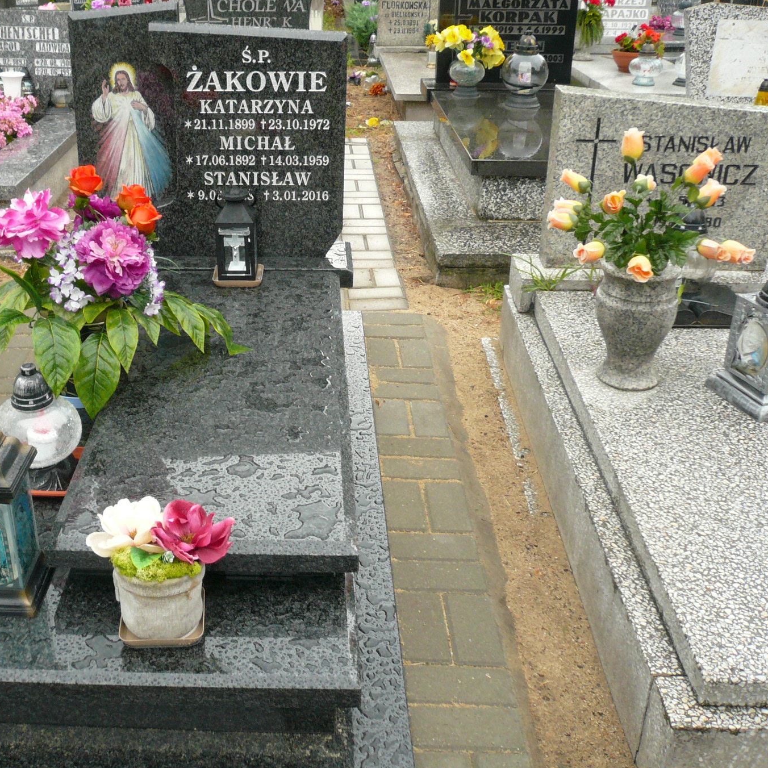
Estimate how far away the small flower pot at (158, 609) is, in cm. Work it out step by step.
Edge pixels: (116, 596), (202, 596)
True size ~ 15.4 cm
Size in the image = 202 - 116 = 86 px
Focal length ~ 940 px
Depth = focal length * true size / size in the image = 940 * 15.4 / 86 = 168.3 cm
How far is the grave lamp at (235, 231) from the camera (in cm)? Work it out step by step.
Edge pixels: (236, 187), (236, 286)
True size ~ 28.5 cm
Size in the image = 286 - 187 = 99 px
Depth = focal length * true size / size in the image = 940 * 28.5 / 99 = 270.6 cm
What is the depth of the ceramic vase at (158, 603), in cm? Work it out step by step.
Edge pixels: (115, 595), (201, 595)
True size ~ 15.4 cm
Size in the image = 201 - 115 = 86 px
Depth = focal length * true size / size in the image = 940 * 15.4 / 86 = 168.3 cm
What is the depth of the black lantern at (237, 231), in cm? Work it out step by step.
Edge pixels: (239, 187), (236, 286)
True size ~ 28.3 cm
Size in the image = sqrt((239 - 236)**2 + (286 - 187)**2) = 99 px
Depth = focal length * true size / size in the image = 940 * 28.3 / 99 = 268.7 cm
